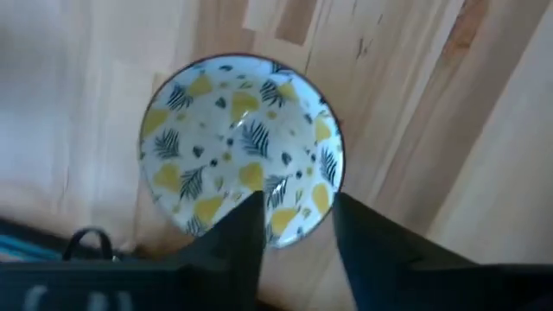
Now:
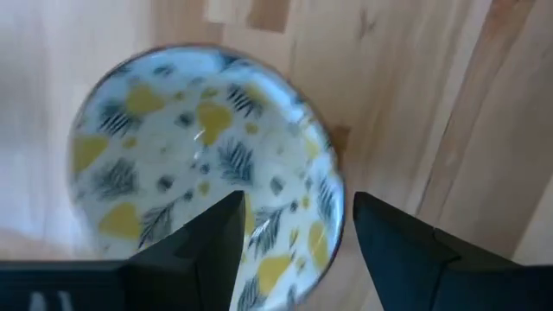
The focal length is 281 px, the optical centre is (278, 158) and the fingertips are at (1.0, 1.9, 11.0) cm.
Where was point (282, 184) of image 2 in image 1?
[291, 157]
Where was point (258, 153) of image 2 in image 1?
[273, 133]
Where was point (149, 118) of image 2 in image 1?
[197, 99]
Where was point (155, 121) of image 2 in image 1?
[201, 102]
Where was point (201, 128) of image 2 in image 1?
[232, 110]
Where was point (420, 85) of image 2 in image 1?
[392, 98]
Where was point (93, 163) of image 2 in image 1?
[155, 130]
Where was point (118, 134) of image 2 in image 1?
[175, 109]
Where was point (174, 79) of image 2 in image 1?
[227, 74]
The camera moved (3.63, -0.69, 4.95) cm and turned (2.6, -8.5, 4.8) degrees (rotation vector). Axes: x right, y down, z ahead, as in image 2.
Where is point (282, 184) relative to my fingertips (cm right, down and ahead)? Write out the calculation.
In image 1: (291, 157)
Lens distortion: small
Corrected for the turn = (291, 157) rotated by (-2.6, 8.5, -4.8) degrees = (334, 167)
Disparity in x = 334 − 282 = 52 px
Pixels from centre = 334 − 278 = 56 px
Depth = (focal length × move right − pixels from centre × move ahead) ÷ disparity = (281 × 3.63 − 56 × 4.95) ÷ 52 = (1020.03 − 277.2) ÷ 52 = 742.83 ÷ 52 = 14.3 cm
Right of the camera = (x − centre x) × depth ÷ focal length = (282 − 278) × 14.3 ÷ 281 = 0.2 cm
Down from the camera = (y − centre y) × depth ÷ focal length = (184 − 158) × 14.3 ÷ 281 = 1.3 cm
Offset = (right, down, depth) − fingertips = (0.2, 1.3, 14.3) − (1.0, 1.9, 11.0) = (-0.8, -0.6, 3.3) cm
Would the fingertips close on that exact spot? no
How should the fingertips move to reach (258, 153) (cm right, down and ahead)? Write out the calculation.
In image 1: (273, 133)
Lens distortion: small
Corrected for the turn = (273, 133) rotated by (-2.6, 8.5, -4.8) degrees = (313, 144)
Disparity in x = 313 − 258 = 55 px
Pixels from centre = 313 − 278 = 35 px
Depth = (focal length × move right − pixels from centre × move ahead) ÷ disparity = (281 × 3.63 − 35 × 4.95) ÷ 55 = (1020.03 − 173.25) ÷ 55 = 846.78 ÷ 55 = 15.4 cm
Right of the camera = (x − centre x) × depth ÷ focal length = (258 − 278) × 15.4 ÷ 281 = -1.1 cm
Down from the camera = (y − centre y) × depth ÷ focal length = (153 − 158) × 15.4 ÷ 281 = -0.3 cm
Offset = (right, down, depth) − fingertips = (-1.1, -0.3, 15.4) − (1.0, 1.9, 11.0) = (-2.1, -2.2, 4.4) cm
Would the fingertips close on that exact spot? no
